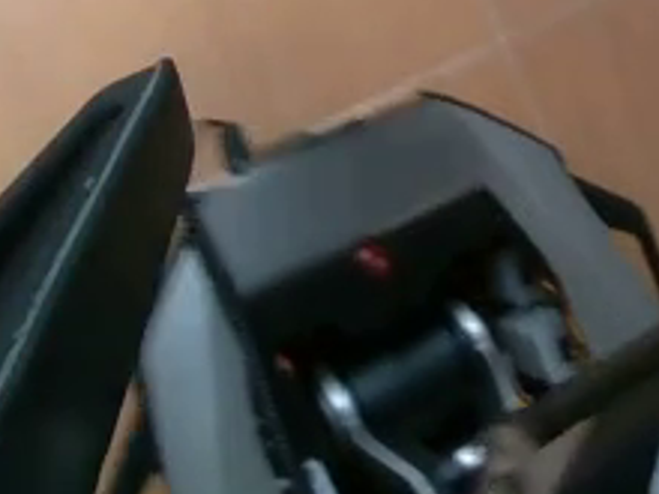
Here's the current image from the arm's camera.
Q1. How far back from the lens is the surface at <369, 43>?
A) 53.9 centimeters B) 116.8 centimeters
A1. B) 116.8 centimeters

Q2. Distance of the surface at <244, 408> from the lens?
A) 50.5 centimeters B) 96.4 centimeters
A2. B) 96.4 centimeters

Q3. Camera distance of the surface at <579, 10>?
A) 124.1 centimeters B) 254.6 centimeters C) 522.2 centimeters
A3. A) 124.1 centimeters

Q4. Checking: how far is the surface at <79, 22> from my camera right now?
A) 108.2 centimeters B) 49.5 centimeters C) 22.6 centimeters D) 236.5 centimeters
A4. A) 108.2 centimeters

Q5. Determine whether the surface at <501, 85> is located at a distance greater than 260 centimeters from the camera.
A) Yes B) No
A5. B) No

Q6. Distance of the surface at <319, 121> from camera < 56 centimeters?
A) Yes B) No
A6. B) No

